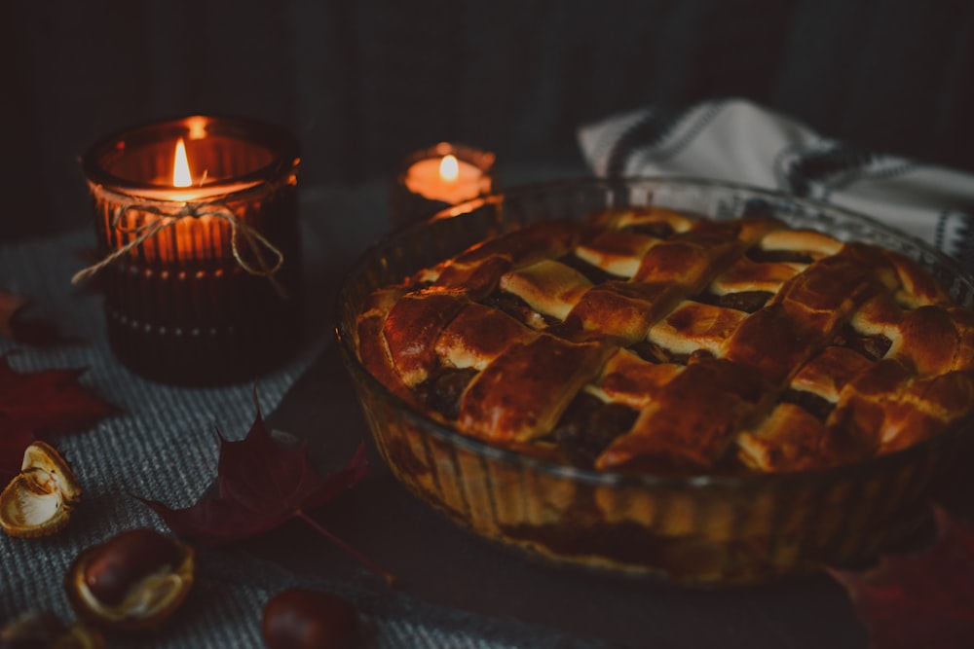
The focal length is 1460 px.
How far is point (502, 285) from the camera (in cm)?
53.5
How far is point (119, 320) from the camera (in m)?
0.57
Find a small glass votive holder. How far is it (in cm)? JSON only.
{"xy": [199, 247], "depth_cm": 54.8}
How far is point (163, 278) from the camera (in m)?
0.55
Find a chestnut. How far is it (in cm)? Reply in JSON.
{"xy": [131, 580], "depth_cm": 44.8}
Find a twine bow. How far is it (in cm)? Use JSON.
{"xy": [194, 212], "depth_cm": 52.5}
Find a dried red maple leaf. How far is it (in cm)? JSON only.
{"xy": [262, 491], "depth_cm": 49.2}
